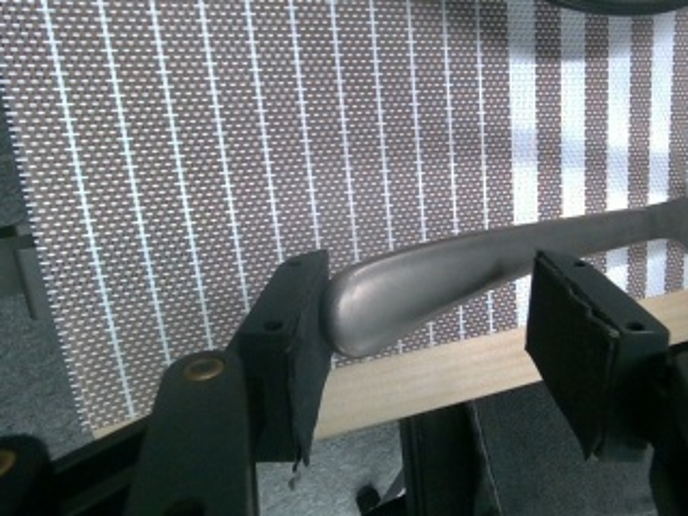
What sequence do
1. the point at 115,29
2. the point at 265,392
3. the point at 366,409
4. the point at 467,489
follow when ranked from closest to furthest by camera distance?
the point at 265,392 → the point at 115,29 → the point at 366,409 → the point at 467,489

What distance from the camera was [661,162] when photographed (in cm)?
18.8

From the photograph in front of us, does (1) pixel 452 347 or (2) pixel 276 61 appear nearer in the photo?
(2) pixel 276 61

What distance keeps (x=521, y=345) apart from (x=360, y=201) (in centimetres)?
9.1

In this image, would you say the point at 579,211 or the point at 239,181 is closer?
the point at 239,181

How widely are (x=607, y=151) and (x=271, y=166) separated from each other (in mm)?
134

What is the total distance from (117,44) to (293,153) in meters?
0.056

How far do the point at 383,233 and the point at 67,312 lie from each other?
9.9 cm

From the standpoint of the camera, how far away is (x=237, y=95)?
143 mm

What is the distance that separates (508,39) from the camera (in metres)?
0.161

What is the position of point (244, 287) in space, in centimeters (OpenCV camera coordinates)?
(-3.2, 0.9, 15.4)

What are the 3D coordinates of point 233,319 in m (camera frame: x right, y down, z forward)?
(-0.035, 0.020, 0.155)

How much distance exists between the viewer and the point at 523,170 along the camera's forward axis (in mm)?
172

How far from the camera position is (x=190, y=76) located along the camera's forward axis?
0.139 metres

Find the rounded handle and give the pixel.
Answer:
(489, 263)

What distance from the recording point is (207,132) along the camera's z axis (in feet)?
0.469

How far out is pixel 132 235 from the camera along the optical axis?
0.469 ft

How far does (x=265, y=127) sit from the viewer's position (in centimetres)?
14.7
